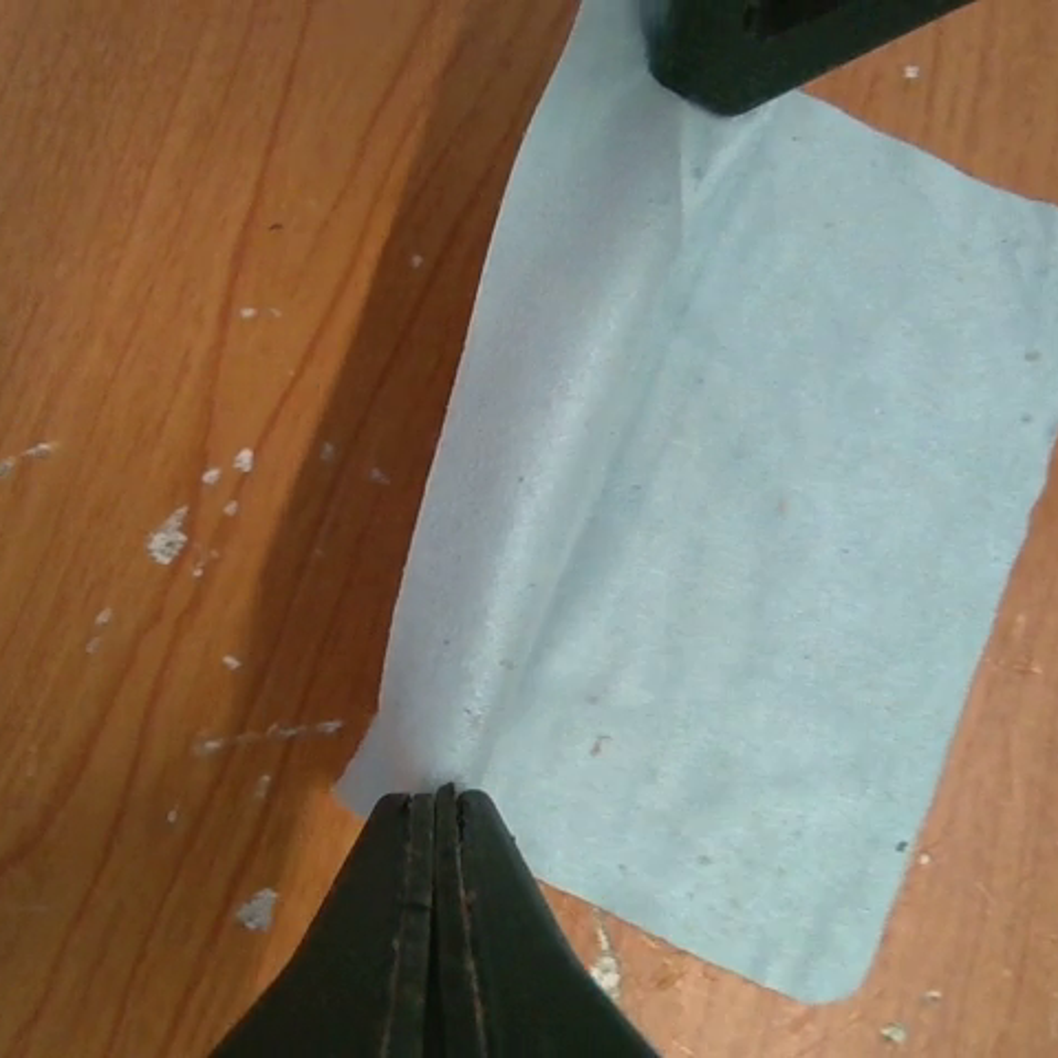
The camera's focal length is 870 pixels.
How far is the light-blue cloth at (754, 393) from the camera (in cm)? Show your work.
Actual size ≈ 13.8 cm
Endpoints: (578, 894), (851, 119)
Size in the image = √((851 − 578)² + (894 − 119)²) = 822 px
Depth = focal length × actual size / size in the image = 870 × 13.8 / 822 = 14.6 cm
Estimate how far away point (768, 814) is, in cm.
13.2
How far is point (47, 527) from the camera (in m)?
0.131
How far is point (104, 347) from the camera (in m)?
0.135
